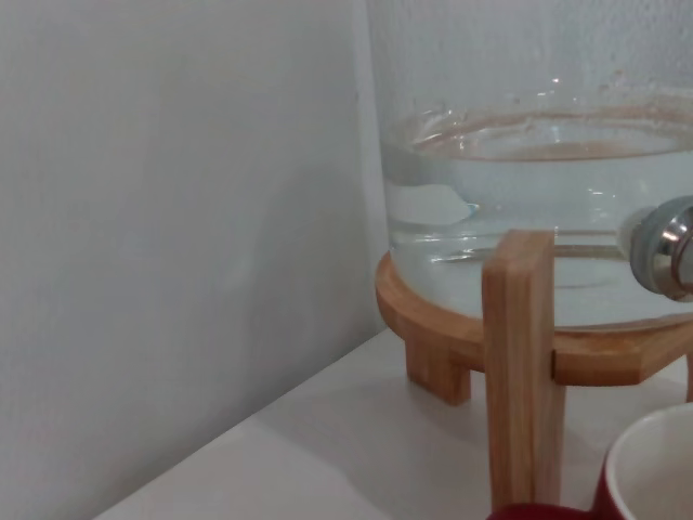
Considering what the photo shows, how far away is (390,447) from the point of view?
33.4 centimetres

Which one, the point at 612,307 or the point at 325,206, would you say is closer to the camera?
the point at 612,307

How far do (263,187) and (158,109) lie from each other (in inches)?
2.92

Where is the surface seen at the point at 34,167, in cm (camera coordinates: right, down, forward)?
(-12.2, -3.9, 26.8)

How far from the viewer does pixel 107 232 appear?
0.971 ft

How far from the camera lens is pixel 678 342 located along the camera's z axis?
217 mm

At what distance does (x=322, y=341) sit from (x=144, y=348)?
12.6cm

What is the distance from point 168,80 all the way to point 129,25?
0.029 metres

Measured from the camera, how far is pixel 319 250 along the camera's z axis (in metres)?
0.398

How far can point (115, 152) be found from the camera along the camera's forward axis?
29.1 centimetres

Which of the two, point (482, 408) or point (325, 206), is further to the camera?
point (325, 206)

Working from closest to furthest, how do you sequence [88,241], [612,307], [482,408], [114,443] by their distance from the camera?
[612,307], [88,241], [114,443], [482,408]

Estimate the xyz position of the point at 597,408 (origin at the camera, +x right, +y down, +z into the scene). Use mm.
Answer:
(134, 76, 346)

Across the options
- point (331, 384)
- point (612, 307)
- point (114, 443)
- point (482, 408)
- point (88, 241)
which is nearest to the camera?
point (612, 307)

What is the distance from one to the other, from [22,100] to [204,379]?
165mm

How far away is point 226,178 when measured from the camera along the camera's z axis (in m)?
0.338

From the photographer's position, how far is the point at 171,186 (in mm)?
315

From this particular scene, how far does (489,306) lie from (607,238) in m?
0.052

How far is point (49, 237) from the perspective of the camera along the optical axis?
0.278 metres

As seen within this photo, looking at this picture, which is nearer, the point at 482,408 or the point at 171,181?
the point at 171,181

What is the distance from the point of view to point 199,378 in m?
0.351

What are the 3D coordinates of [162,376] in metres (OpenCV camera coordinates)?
(-0.089, 0.057, 0.334)

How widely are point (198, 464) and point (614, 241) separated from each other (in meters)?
0.229
